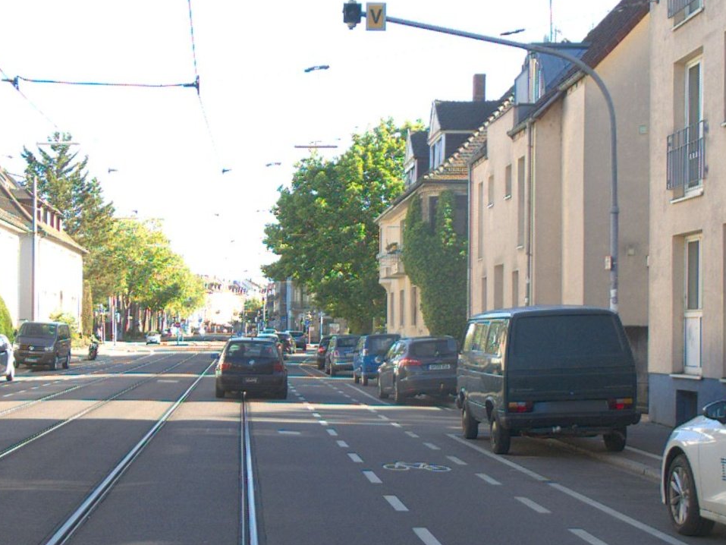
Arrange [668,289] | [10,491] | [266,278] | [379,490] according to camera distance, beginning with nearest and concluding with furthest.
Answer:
[10,491]
[379,490]
[668,289]
[266,278]

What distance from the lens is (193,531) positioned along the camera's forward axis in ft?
31.4

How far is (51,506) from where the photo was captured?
10693mm

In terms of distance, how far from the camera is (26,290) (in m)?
77.6

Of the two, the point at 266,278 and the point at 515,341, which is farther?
the point at 266,278

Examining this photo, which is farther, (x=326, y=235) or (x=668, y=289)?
(x=326, y=235)

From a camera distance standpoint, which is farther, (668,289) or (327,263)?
(327,263)

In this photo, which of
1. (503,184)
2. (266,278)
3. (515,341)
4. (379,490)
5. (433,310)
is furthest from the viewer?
(266,278)

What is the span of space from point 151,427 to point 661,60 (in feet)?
34.5

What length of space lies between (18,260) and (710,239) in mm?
57464

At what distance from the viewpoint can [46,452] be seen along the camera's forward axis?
15332 millimetres

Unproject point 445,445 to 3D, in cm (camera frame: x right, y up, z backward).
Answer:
(121, -242, -1802)

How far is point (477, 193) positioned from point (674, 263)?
17.1 meters

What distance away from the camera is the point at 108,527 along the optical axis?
956cm

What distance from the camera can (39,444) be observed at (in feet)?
54.3

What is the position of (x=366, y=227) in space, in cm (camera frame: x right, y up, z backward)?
(14, 224, -6394)

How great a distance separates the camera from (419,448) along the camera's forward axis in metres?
17.3

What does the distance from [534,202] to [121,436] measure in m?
15.0

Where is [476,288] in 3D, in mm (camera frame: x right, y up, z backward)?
(3425, -461, -37617)

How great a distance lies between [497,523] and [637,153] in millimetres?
19151

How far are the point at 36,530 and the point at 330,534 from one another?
2.32 metres

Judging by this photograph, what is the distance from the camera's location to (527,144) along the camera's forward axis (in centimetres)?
3120

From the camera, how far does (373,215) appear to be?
63.3m
